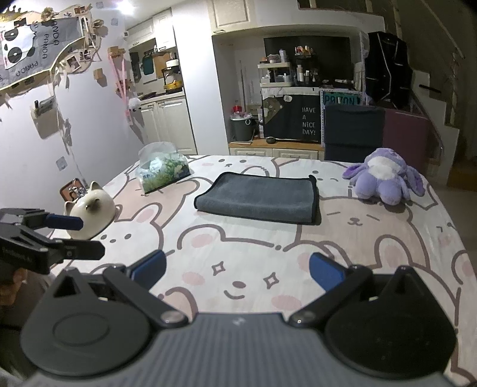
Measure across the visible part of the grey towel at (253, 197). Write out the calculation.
Physical span ≈ 30.8 cm
Opposite edges: (199, 195), (318, 200)
Span in pixels = √((318 − 199)² + (200 − 195)²) = 119 px
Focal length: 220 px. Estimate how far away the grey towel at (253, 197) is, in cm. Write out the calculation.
Distance = focal length × physical span / span in pixels = 220 × 30.8 / 119 = 56.9 cm
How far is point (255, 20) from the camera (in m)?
1.538
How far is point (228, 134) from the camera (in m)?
2.437
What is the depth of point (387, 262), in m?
0.349
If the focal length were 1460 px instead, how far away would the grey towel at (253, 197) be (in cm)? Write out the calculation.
Distance = focal length × physical span / span in pixels = 1460 × 30.8 / 119 = 377.9 cm
